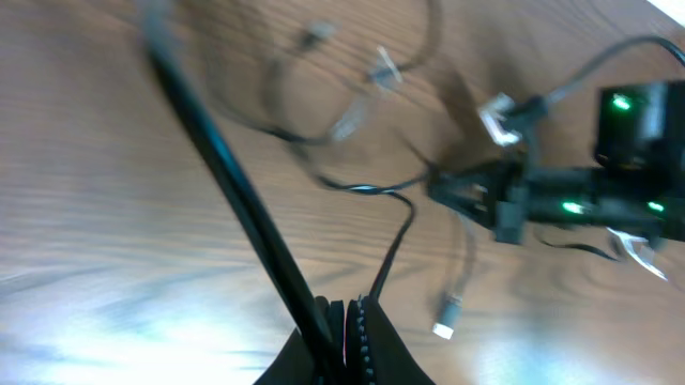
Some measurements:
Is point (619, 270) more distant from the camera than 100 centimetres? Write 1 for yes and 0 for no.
0
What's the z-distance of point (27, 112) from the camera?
24.2 centimetres.
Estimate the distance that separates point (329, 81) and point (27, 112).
24.2 centimetres.
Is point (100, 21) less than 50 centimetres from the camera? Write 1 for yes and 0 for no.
1
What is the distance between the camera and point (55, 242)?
24.5 centimetres.
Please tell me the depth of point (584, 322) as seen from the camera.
53.5 centimetres.
